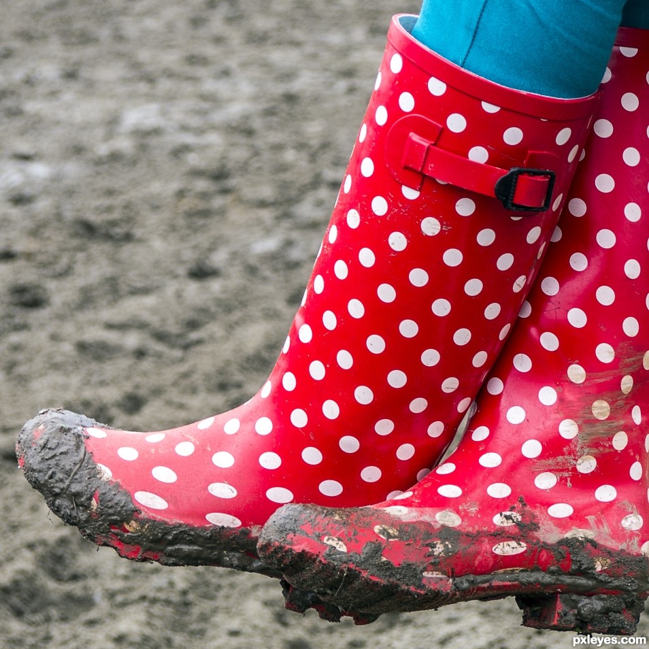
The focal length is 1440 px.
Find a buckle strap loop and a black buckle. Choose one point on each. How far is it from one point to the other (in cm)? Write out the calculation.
Buckle strap loop: pixel (463, 171), depth ≈ 90.9 cm
Black buckle: pixel (510, 188), depth ≈ 90.7 cm
Difference across the image ≈ 3.1 cm
Depth difference = 90.9 - 90.7 = 0.2 cm
Total distance = √(difference across the image² + depth difference²) = √(3.1² + 0.2²) = 3.1 cm
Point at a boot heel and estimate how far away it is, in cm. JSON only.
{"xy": [583, 613], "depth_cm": 96.8}
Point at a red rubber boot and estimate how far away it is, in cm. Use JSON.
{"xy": [348, 327], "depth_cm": 97.6}
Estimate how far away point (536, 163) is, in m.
0.916
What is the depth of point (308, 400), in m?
1.005
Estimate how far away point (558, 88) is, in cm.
90.6
